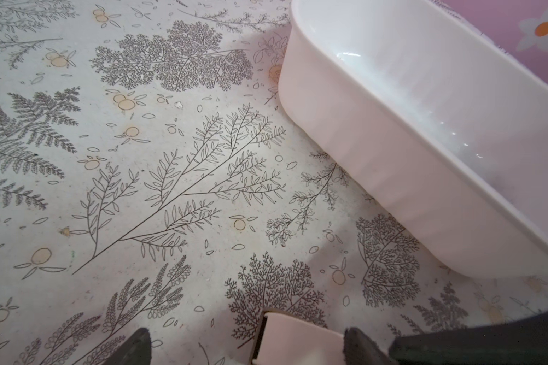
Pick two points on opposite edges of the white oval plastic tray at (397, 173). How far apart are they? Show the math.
True size ≈ 16.1 cm
Edge pixels: (387, 210), (508, 54)
Size in pixels = √((508 − 387)² + (210 − 54)²) = 197 px
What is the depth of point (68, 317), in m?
0.116
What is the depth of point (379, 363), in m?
0.071
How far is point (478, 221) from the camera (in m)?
0.132
